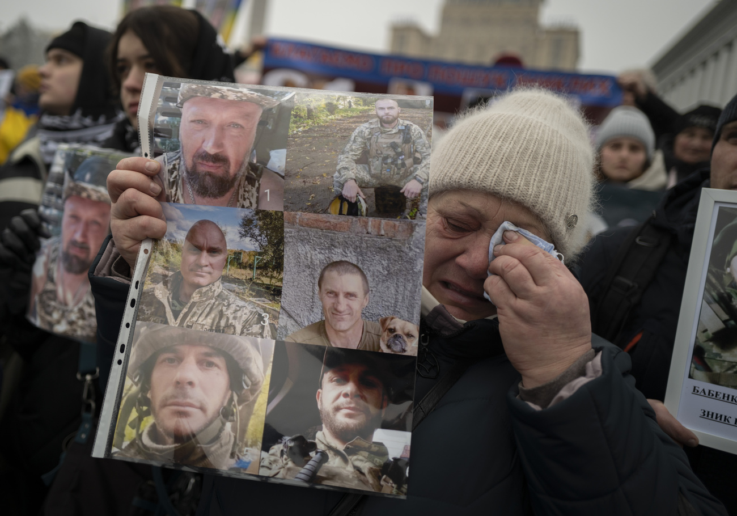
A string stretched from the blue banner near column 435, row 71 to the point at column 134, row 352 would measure 218.4 cm.
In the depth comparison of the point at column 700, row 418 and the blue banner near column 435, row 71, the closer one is the point at column 700, row 418.
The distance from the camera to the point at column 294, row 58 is 231.4 cm.
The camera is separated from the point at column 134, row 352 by 37.3 cm.
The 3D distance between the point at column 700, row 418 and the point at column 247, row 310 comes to 36.1 cm.
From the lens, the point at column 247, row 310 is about 37.2 cm away.
